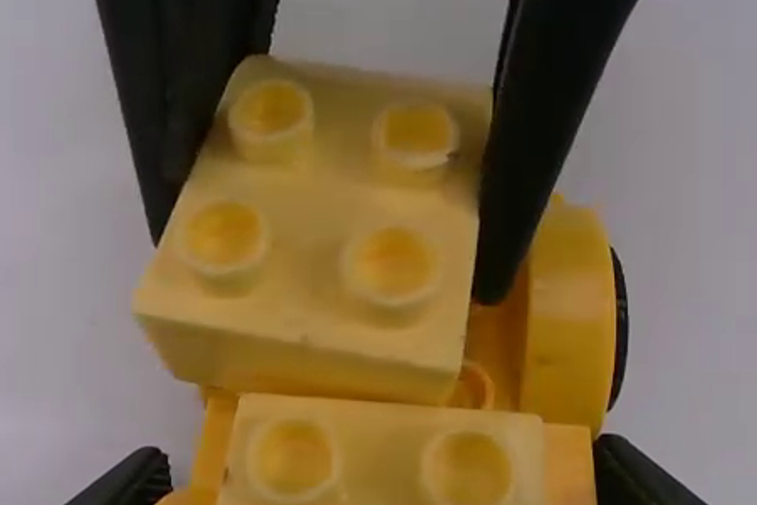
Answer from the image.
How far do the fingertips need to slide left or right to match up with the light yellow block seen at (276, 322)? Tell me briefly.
Close to 0.010 m left.

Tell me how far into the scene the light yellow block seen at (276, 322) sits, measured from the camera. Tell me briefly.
About 0.064 m from the camera.

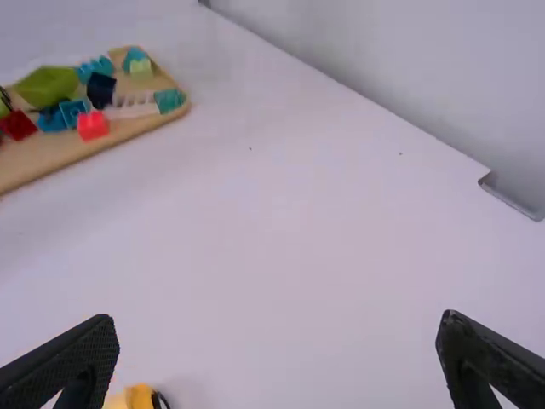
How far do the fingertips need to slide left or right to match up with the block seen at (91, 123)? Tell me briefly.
Close to 0.240 m left.

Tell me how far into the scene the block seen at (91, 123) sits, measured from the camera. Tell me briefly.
About 0.432 m from the camera.

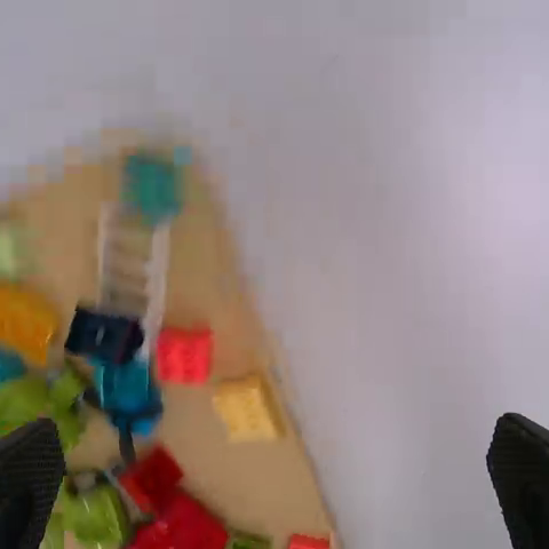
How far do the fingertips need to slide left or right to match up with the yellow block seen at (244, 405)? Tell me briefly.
Close to 0.021 m left.

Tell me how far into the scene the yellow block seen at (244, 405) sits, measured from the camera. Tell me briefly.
About 0.299 m from the camera.

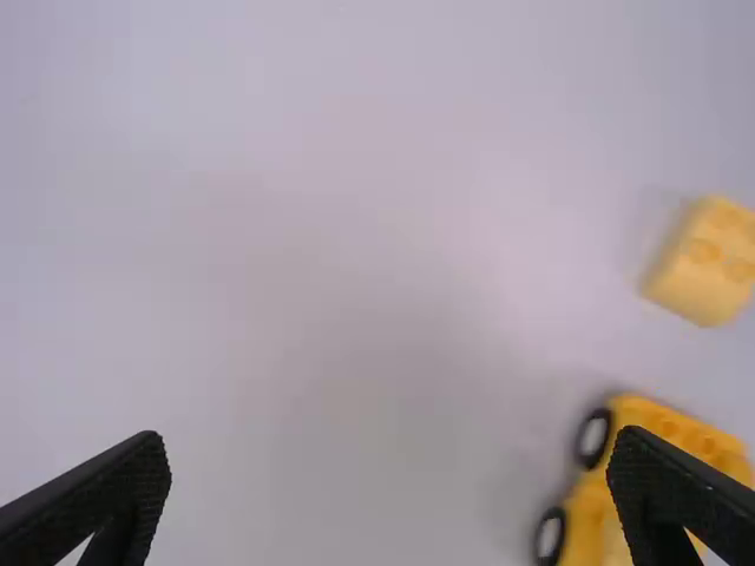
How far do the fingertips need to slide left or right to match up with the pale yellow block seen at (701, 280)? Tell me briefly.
Close to 0.129 m right.

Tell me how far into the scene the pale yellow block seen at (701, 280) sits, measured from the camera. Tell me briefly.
About 0.189 m from the camera.

